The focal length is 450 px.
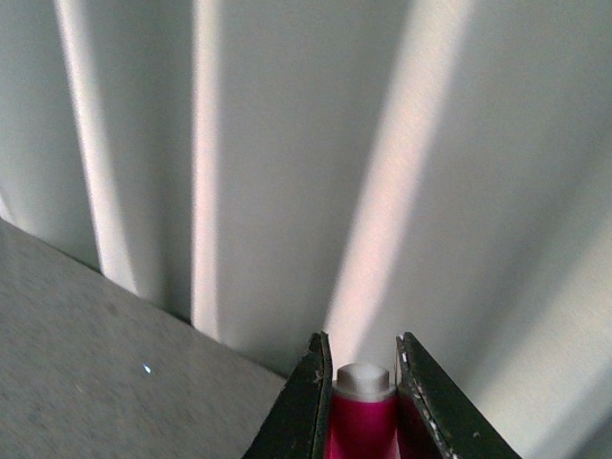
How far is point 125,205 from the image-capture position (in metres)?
0.415

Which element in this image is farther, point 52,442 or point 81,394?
point 81,394

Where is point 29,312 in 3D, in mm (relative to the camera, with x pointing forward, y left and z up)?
(427, 265, -80)

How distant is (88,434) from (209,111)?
0.261m

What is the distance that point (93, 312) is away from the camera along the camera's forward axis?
44.7 centimetres

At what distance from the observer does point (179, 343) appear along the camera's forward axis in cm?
43.3

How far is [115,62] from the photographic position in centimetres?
34.6

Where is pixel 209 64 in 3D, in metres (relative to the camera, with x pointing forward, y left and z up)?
(0.307, 0.065, 0.111)

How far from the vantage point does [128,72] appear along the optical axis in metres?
0.345

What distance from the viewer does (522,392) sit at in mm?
306

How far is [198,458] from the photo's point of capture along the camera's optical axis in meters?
0.332

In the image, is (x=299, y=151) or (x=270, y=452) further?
(x=299, y=151)

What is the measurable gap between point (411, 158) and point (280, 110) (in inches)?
3.59

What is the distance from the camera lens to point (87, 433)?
337 mm

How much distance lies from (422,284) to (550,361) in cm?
9.6

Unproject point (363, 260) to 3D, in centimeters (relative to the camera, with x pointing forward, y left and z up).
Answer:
(32.6, -4.2, -2.3)

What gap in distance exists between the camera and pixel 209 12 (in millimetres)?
291

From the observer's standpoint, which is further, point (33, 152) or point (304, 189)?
point (33, 152)

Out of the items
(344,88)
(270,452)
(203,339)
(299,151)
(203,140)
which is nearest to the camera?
(270,452)

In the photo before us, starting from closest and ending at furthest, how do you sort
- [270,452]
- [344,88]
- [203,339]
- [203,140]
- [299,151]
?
[270,452], [344,88], [299,151], [203,140], [203,339]

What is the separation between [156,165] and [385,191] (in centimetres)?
19.5

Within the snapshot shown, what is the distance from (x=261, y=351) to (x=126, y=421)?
12.7 centimetres

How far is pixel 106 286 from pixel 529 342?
0.409 m
